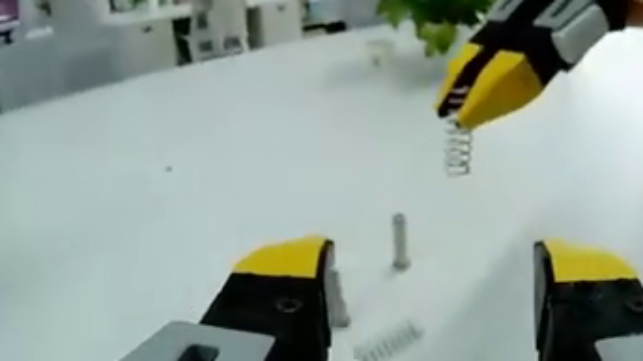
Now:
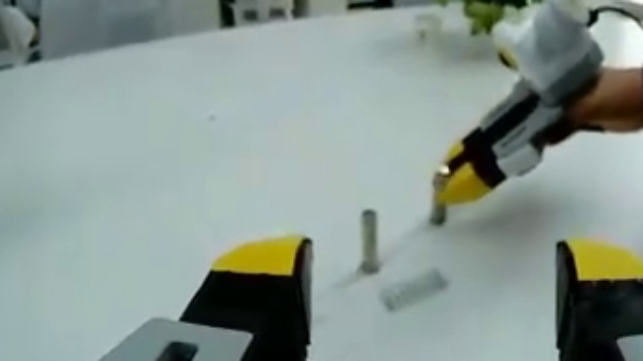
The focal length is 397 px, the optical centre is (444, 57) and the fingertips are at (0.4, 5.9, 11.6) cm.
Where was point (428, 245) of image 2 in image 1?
[398, 294]
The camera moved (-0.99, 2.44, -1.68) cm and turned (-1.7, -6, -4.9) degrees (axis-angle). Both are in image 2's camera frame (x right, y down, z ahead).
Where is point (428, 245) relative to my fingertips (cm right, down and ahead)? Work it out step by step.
In image 1: (398, 294)
Lens distortion: too large to triangulate
Depth: about 32.0 cm
Right of the camera: about -1.3 cm
Down from the camera: about 16.5 cm
From the fingertips = (right, down, depth) - fingertips = (-1.3, 16.5, 32.0) - (0.4, 5.9, 11.6) = (-1.7, 10.6, 20.4) cm
Between the fingers? no
